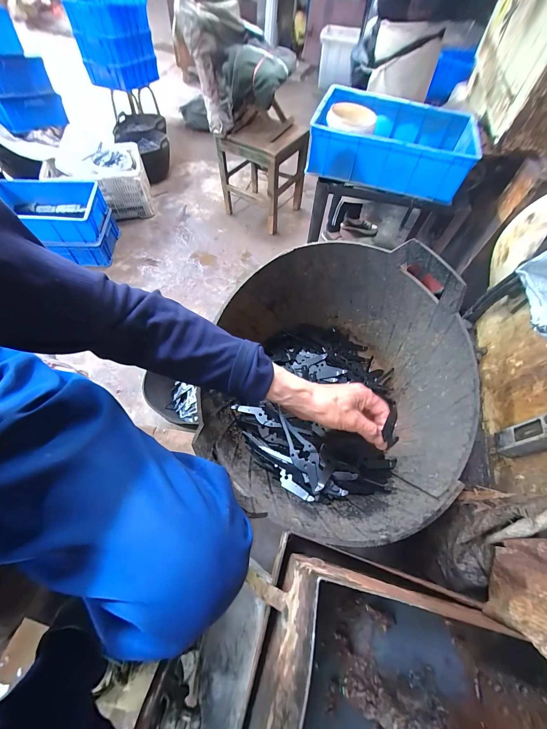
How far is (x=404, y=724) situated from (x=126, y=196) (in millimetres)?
2466

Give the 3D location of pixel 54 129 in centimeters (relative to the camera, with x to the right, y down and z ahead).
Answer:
(-147.3, -158.4, 186.7)

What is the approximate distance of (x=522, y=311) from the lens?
1.464 feet

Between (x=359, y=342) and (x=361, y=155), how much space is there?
2.276ft

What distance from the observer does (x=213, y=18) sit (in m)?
1.354

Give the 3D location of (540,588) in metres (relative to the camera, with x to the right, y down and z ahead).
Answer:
(0.221, 0.185, 0.229)

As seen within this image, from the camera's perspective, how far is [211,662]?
346 millimetres

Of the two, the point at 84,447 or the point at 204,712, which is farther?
the point at 204,712

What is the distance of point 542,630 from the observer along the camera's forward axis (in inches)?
8.46

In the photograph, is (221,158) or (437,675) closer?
(437,675)

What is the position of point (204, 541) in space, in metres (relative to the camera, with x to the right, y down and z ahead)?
(-0.052, 0.133, 0.208)

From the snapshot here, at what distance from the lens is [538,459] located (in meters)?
0.346

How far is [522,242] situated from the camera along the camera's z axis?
520 mm

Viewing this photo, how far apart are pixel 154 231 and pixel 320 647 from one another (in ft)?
7.231

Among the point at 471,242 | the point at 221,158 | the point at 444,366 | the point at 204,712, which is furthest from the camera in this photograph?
the point at 221,158

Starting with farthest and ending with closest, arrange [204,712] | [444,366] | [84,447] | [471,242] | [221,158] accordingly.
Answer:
[221,158], [471,242], [444,366], [204,712], [84,447]

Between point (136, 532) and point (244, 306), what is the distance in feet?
1.128

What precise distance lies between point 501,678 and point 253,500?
0.320 metres

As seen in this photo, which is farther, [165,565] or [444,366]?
[444,366]

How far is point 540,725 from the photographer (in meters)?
0.259

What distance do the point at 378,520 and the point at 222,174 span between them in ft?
6.926

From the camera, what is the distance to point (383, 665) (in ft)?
1.063

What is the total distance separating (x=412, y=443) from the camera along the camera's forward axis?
45.9 cm
